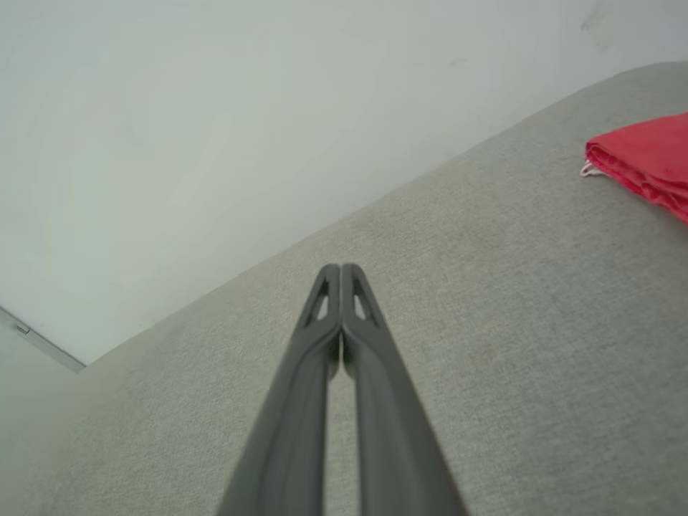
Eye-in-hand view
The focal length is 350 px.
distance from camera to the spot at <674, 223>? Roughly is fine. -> 21 cm
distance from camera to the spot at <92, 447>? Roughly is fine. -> 38 cm
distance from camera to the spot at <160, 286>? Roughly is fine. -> 82 cm
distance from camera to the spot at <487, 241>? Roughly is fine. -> 28 cm
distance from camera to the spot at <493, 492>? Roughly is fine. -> 16 cm
